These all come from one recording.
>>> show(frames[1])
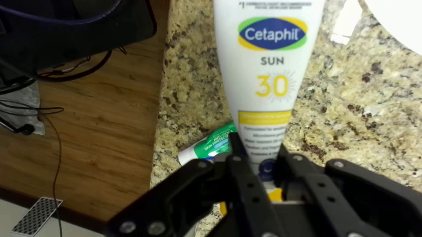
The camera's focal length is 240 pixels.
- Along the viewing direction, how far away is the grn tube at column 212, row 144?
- Its depth is about 0.281 m.
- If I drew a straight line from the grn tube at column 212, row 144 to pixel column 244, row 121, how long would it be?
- Best guess: 0.142 m.
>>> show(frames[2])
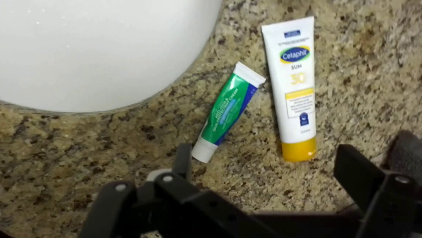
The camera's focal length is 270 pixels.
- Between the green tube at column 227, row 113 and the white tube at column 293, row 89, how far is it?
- That's roughly 0.077 m.
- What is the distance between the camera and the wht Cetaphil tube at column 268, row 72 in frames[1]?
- The depth is 0.130 m.
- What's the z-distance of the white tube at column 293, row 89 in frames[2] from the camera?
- It's roughly 0.291 m from the lens.
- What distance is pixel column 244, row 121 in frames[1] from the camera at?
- Depth: 0.143 m.
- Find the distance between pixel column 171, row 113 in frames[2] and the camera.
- Roughly 0.295 m from the viewpoint.
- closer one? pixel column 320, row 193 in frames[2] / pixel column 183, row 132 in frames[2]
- Pixel column 183, row 132 in frames[2], it seems.
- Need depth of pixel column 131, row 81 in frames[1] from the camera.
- The depth is 1.239 m.
